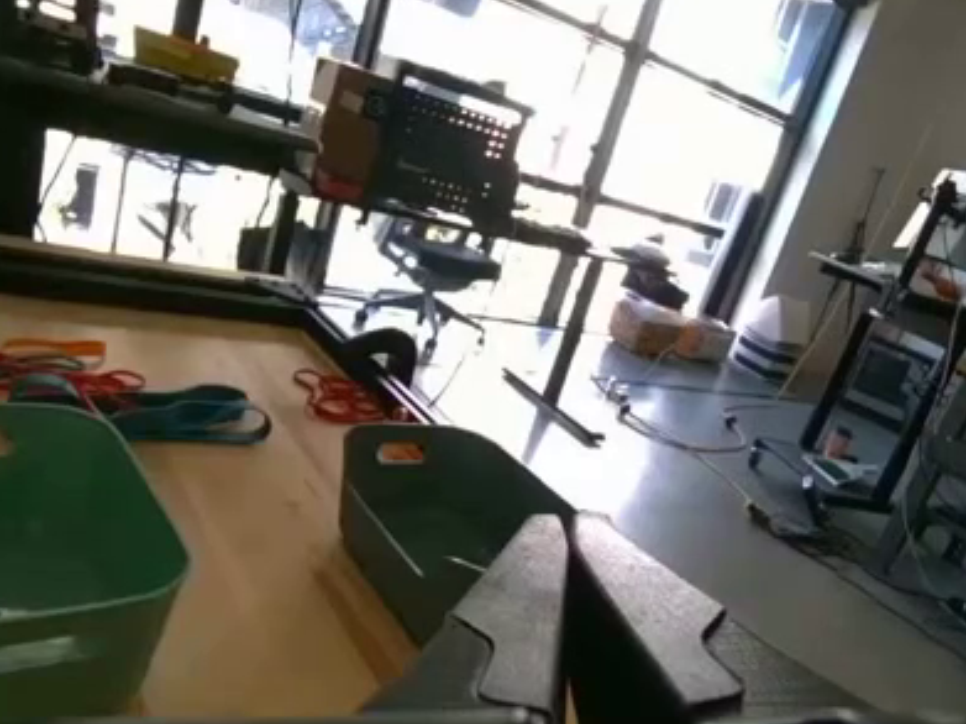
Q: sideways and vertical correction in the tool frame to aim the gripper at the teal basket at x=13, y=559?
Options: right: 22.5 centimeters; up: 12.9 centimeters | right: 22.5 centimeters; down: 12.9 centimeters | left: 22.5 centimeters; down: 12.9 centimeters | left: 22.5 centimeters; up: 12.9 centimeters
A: left: 22.5 centimeters; down: 12.9 centimeters
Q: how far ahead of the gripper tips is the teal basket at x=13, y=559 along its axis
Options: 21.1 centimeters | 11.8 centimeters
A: 21.1 centimeters
